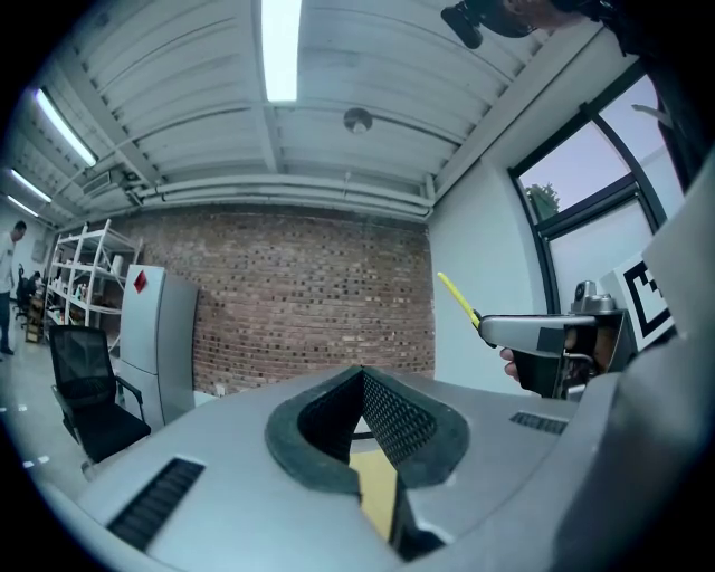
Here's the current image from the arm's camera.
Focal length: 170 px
distance from camera to the point at <482, 217>, in feet? Round it. Leave out the unit.

4

distance from camera to the point at <409, 272>, in feet? Round it. Leave out the unit.

6

distance from camera to the point at <228, 260>, in feet? Round it. Leave out the unit.

5

distance from camera to the point at <467, 237>, in feet? Round it. Leave out the unit.

5

distance from camera to the point at <371, 277>, in feet? Round it. Leave out the unit.

6

distance from camera to the point at <358, 316>, in feet? Round it. Leave out the unit.

5

